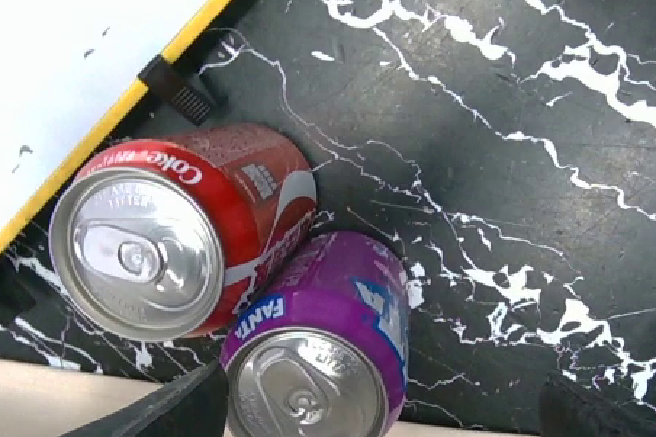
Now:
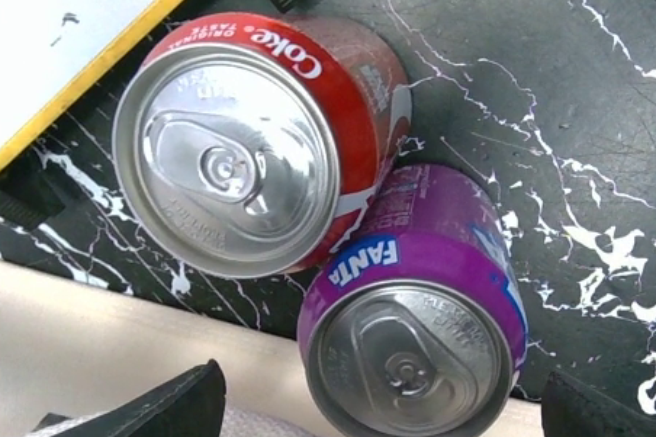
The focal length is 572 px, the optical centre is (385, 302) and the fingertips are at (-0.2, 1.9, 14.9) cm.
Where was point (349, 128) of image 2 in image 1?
[228, 217]
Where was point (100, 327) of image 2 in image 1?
[76, 405]
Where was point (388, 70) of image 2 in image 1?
[283, 162]
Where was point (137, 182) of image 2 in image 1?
[73, 275]
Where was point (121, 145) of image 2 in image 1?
[57, 249]
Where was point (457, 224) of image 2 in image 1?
[341, 278]
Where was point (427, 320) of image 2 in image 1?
[311, 358]
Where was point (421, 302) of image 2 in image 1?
[304, 344]
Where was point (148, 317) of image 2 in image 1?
[118, 391]
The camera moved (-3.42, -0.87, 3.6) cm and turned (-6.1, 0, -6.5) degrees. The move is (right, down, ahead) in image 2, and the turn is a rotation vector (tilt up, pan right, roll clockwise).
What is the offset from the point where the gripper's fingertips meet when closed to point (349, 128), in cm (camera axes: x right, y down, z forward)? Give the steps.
In image 1: (228, 217)
Lens distortion: small
Without the rotation = (228, 217) rotated by (6.1, 0, 6.5) degrees = (239, 136)
Shift in x = 239 - 349 = -110 px
Pixels from centre = 239 - 385 = -146 px
Depth = (focal length * move right - pixels from centre * move ahead) / shift = (572 * (-3.42) - (-146) * 3.6) / (-110) = (-1956.24 - (-525.6)) / (-110) = -1430.64 / (-110) = 13.0 cm
Right of the camera = (x - centre x) * depth / focal length = (349 - 385) * 13.0 / 572 = -0.8 cm
Down from the camera = (y - centre y) * depth / focal length = (128 - 302) * 13.0 / 572 = -4.0 cm
From the fingertips = (right, down, depth) - fingertips = (-0.8, -4.0, 13.0) - (-0.2, 1.9, 14.9) = (-0.6, -5.9, -1.9) cm
Between the fingers? no
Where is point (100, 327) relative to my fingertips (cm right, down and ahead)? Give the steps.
In image 1: (76, 405)
Lens distortion: small, but the parallax is too slight for a reliable depth
Depth by eye: about 27.1 cm
Right of the camera = (x - centre x) * depth / focal length = (100 - 385) * 27.1 / 572 = -13.5 cm
Down from the camera = (y - centre y) * depth / focal length = (327 - 302) * 27.1 / 572 = 1.2 cm
From the fingertips = (right, down, depth) - fingertips = (-13.5, 1.2, 27.1) - (-0.2, 1.9, 14.9) = (-13.3, -0.7, 12.2) cm
Between the fingers? no
